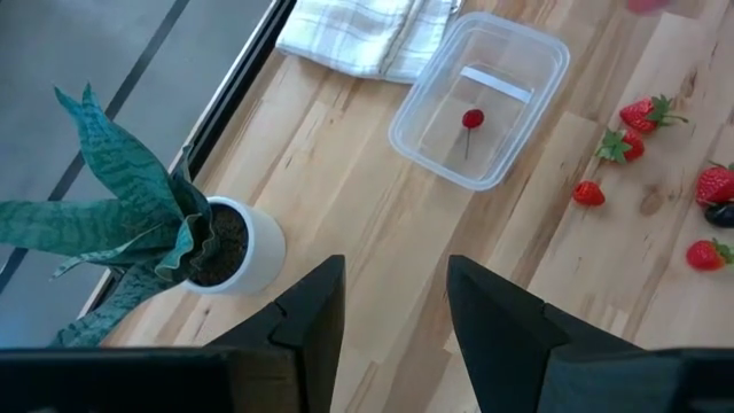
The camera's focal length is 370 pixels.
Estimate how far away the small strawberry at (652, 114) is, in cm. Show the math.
Actual span ≈ 3.2 cm
Edge pixels: (648, 98), (657, 129)
Span in the image = sqrt((657 - 648)^2 + (129 - 98)^2) = 32 px
Distance = focal length * actual span / span in the image = 370 * 3.2 / 32 = 37.0 cm
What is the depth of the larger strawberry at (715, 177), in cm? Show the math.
Actual span ≈ 3.5 cm
Edge pixels: (715, 164), (715, 202)
Span in the image = 202 - 164 = 38 px
Distance = focal length * actual span / span in the image = 370 * 3.5 / 38 = 34.1 cm
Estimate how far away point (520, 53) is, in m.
0.40
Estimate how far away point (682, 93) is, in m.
0.37
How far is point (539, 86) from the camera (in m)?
0.41
